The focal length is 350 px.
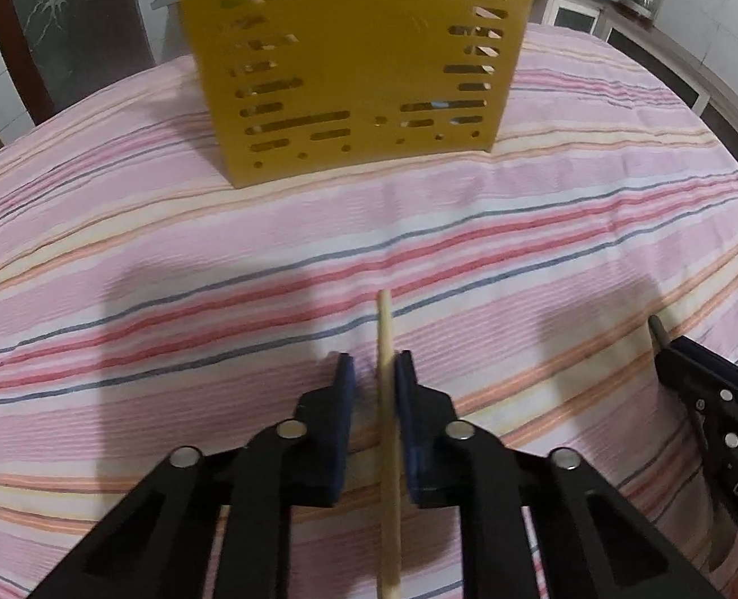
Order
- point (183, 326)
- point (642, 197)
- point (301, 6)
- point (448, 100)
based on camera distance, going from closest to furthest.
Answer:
point (301, 6), point (183, 326), point (448, 100), point (642, 197)

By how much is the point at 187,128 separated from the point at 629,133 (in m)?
0.338

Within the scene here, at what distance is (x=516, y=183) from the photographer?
0.167 m

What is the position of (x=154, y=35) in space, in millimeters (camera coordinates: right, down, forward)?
(-844, -1001, 859)

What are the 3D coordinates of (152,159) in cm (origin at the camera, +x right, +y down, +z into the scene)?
(-13.3, -8.3, 17.0)

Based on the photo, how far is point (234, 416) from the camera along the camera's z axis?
0.370 ft

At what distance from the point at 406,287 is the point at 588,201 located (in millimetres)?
124

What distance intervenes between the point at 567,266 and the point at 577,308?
2.2cm

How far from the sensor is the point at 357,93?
136mm

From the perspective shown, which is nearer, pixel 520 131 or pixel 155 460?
pixel 155 460

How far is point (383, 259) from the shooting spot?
143mm

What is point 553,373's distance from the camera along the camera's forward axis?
123mm

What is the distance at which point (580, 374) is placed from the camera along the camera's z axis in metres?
0.122

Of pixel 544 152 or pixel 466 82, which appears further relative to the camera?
pixel 544 152

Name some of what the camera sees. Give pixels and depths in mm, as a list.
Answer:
- light wooden chopstick (387,461): 105 mm
- mustard-yellow slotted utensil holder (350,50): 116 mm

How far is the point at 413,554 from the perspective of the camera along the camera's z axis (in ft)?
0.307

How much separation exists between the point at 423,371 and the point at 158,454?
0.345 feet

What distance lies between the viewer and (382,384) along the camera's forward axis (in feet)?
0.378
